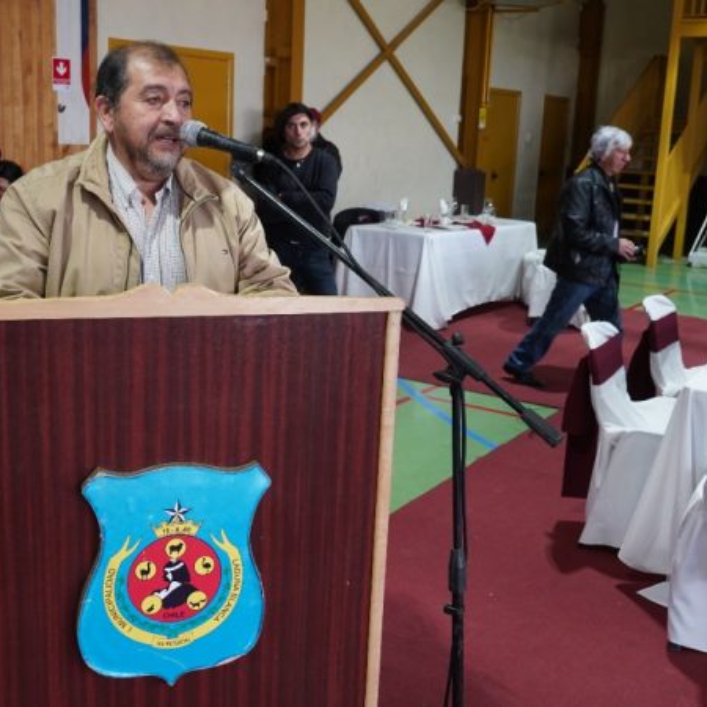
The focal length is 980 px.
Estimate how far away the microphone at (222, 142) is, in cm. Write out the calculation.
Opposite edges: (180, 130), (266, 153)
Real size parallel to the image plane: about 15.7 cm
Size in the image = sqrt((266 - 180)^2 + (153 - 130)^2) = 89 px
Depth = focal length * real size / size in the image = 980 * 15.7 / 89 = 172.9 cm
